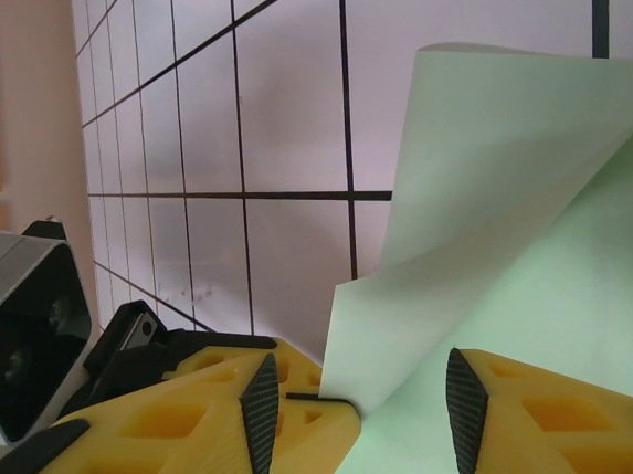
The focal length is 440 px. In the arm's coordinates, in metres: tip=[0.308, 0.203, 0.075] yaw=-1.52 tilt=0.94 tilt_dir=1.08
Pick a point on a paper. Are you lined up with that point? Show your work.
Paper: pixel (570, 292)
Where the gripper would land if it went straight down: (517, 318)
Offset right in the picture ≈ 0.016 m
Offset up in the picture ≈ 0.010 m
Picture right, in the arm's axes = (cos(yaw), sin(yaw)) = (cos(-1.52), sin(-1.52)) = (0.051, -0.999)
Picture up, in the arm's axes = (-sin(yaw), cos(yaw)) = (0.999, 0.051)
Move = offset right · picture right + offset up · picture up = 0.016 · (0.051, -0.999) + 0.010 · (0.999, 0.051) = (0.011, -0.015) m
Target = tip + move = (0.308, 0.203) + (0.011, -0.015) = (0.319, 0.188) m
Length of the move = √(0.011² + (-0.015)²) = 0.019 m
Lined up (within 0.02 m)? 0.019 < 0.02, so yes
